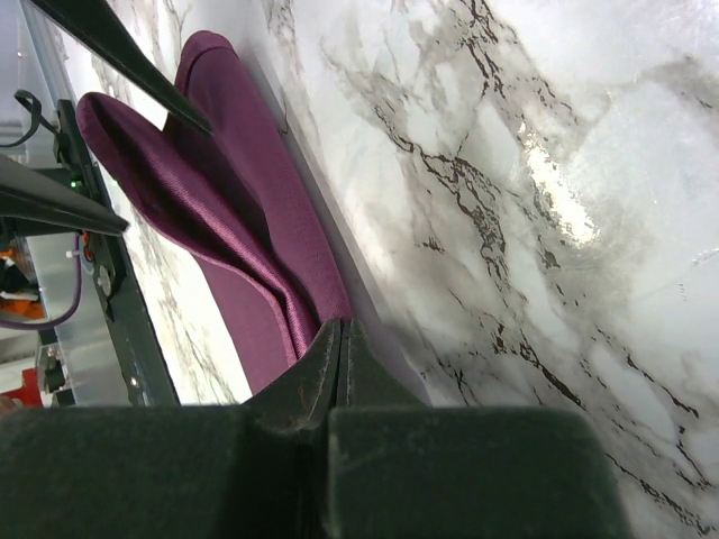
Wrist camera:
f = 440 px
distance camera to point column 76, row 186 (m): 0.41
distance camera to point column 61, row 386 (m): 0.81
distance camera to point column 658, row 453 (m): 0.10
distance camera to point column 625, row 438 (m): 0.10
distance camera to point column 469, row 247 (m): 0.12
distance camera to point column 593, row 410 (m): 0.11
